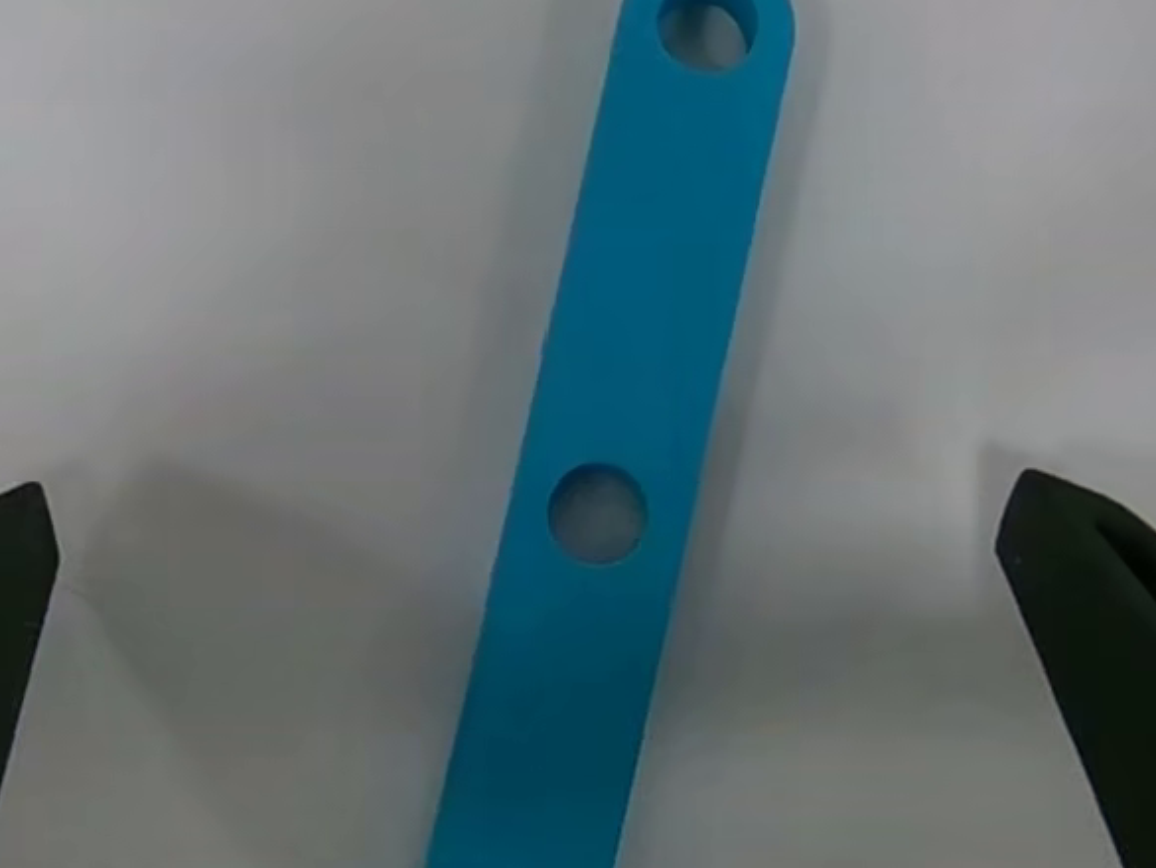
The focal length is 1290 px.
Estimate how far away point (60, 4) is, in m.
0.14
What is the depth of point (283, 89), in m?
0.14
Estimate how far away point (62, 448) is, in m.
0.14
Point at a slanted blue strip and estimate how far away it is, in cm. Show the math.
Location: (687, 119)
Edge pixels: (509, 505), (686, 545)
Span in the image = √((686 - 509)² + (545 - 505)²) = 181 px
Real span ≈ 1.8 cm
Distance = focal length · real span / span in the image = 1290 · 1.8 / 181 = 12.8 cm
